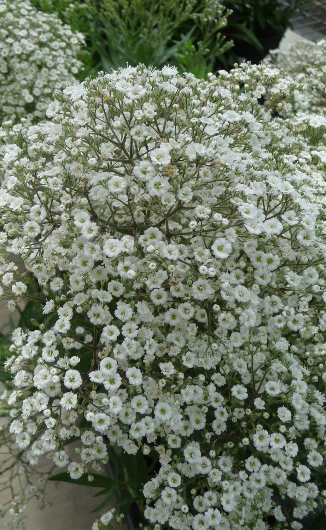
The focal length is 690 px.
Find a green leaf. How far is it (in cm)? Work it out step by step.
Position in the image: (85, 481)
Edge pixels: (50, 477), (120, 485)
Size in pixels = sqrt((120 - 50)^2 + (485 - 477)^2) = 70 px
Physical size ≈ 7.8 cm
Distance from the camera = focal length * physical size / size in pixels = 690 * 7.8 / 70 = 76.9 cm
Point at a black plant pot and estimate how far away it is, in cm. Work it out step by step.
Position in the image: (252, 51)
Edge pixels: (235, 54), (280, 40)
Size in pixels = sqrt((280 - 235)^2 + (54 - 40)^2) = 47 px
Physical size ≈ 9.8 cm
Distance from the camera = focal length * physical size / size in pixels = 690 * 9.8 / 47 = 143.9 cm
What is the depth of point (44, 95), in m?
0.993
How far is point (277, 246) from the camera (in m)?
0.721
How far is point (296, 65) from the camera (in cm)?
118.9
